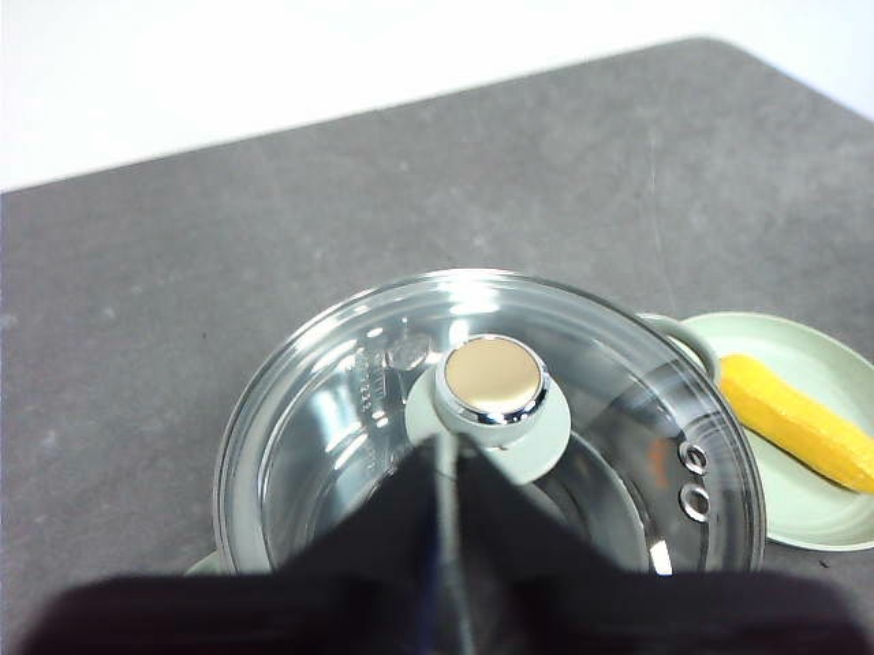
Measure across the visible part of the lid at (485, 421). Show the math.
Physical size ≈ 23.9 cm
Opposite edges: (231, 420), (735, 422)
Apparent size = √((735 - 231)² + (422 - 420)²) = 504 px
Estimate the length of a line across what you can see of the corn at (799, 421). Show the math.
Physical size ≈ 4.0 cm
Opposite edges: (782, 448), (814, 400)
Apparent size = √((814 - 782)² + (448 - 400)²) = 58 px
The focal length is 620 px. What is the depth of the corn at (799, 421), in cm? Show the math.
Depth = focal length · physical size / apparent size = 620 · 4.0 / 58 = 42.8 cm
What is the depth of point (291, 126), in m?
0.74
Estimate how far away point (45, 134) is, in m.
0.62
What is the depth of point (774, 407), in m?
0.43
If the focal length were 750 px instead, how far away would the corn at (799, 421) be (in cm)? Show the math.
Depth = focal length · physical size / apparent size = 750 · 4.0 / 58 = 51.7 cm
